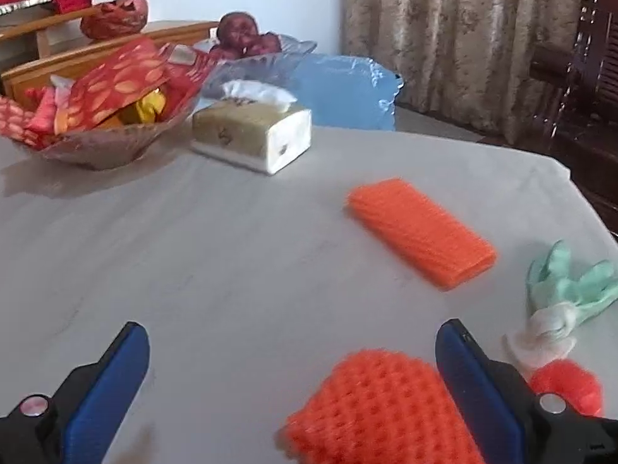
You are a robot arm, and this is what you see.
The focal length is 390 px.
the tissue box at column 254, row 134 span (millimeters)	140
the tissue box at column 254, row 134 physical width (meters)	0.073
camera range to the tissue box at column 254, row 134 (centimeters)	39.9
